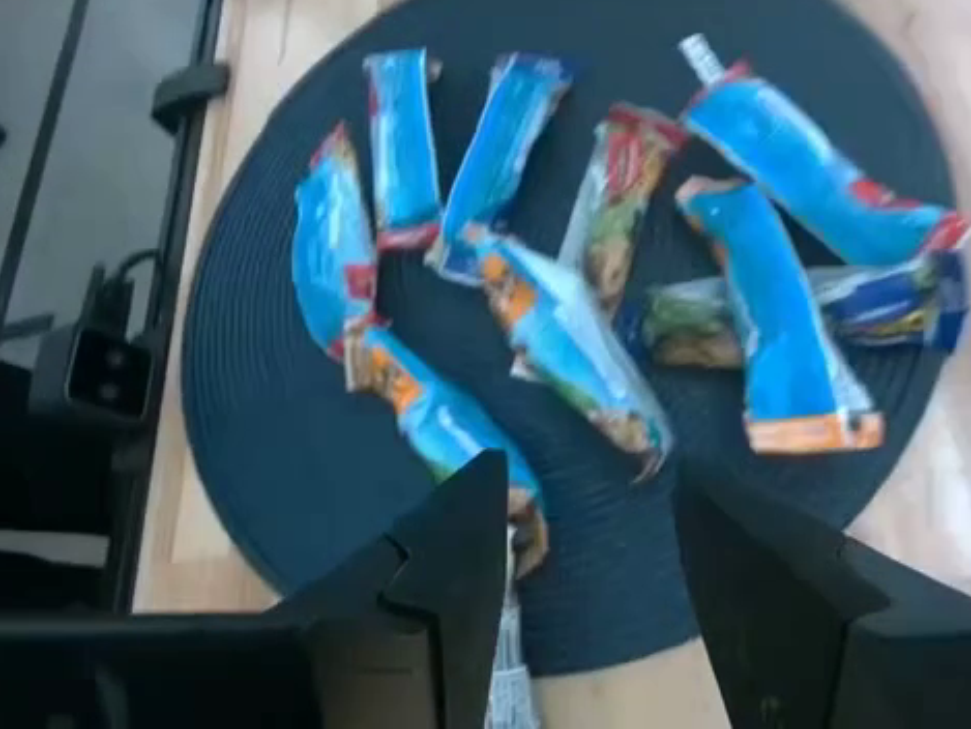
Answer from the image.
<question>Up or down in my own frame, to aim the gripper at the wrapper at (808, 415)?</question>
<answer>down</answer>
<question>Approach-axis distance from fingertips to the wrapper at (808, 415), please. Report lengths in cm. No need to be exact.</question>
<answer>9 centimetres</answer>
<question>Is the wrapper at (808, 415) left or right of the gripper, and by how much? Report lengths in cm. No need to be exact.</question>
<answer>right 8 centimetres</answer>
